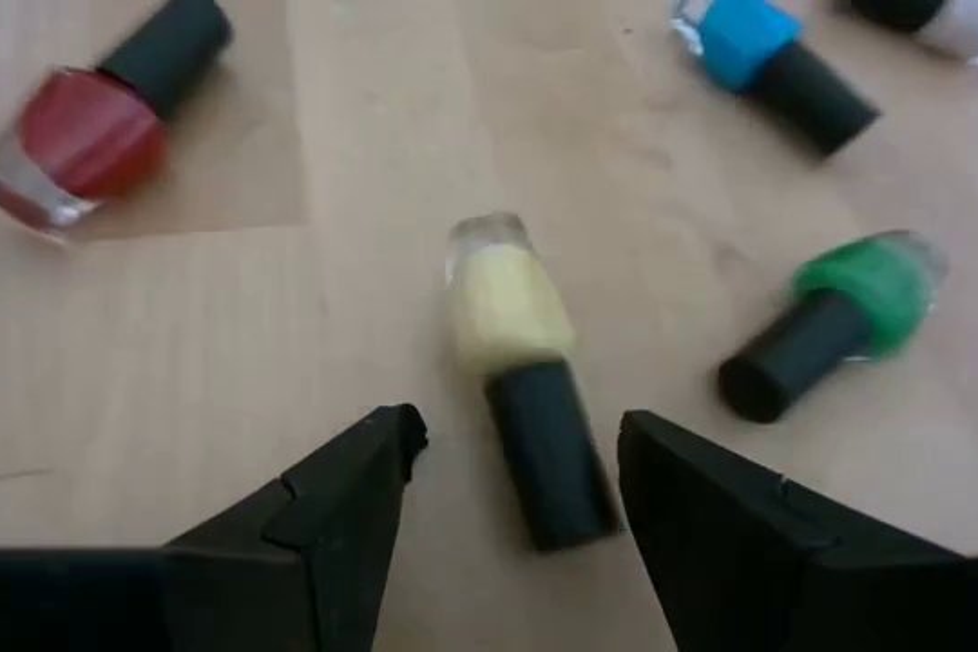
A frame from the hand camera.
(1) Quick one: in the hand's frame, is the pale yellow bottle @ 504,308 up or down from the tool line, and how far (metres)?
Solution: 0.021 metres up
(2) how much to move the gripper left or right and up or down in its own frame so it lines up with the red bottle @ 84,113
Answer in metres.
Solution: 0.083 metres to the left, 0.056 metres up
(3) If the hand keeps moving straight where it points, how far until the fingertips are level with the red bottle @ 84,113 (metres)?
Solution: 0.028 metres
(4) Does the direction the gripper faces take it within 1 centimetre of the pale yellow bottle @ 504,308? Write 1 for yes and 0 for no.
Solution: 0
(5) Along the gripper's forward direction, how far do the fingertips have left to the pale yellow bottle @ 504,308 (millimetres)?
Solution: 7 millimetres
